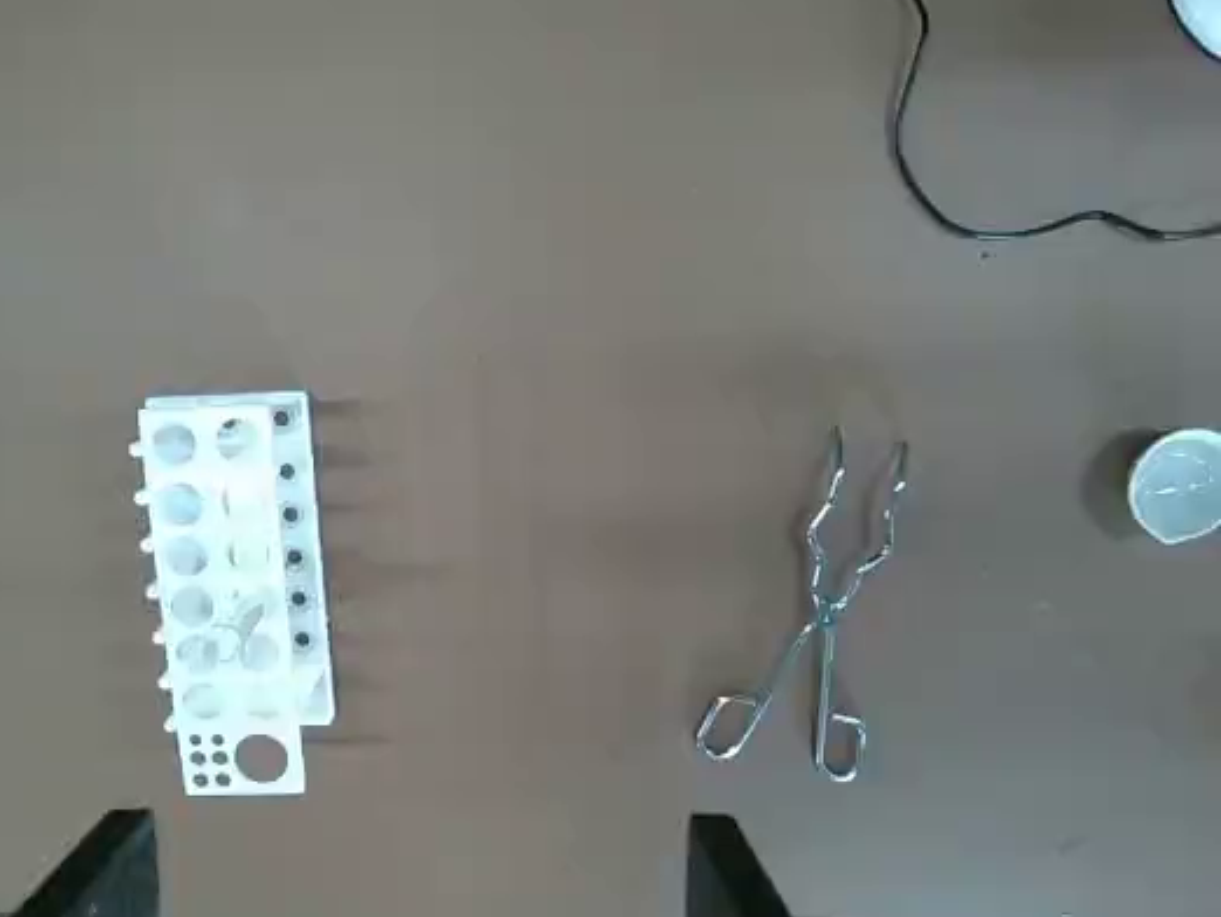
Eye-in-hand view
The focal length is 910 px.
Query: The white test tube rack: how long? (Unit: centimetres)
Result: 22.7
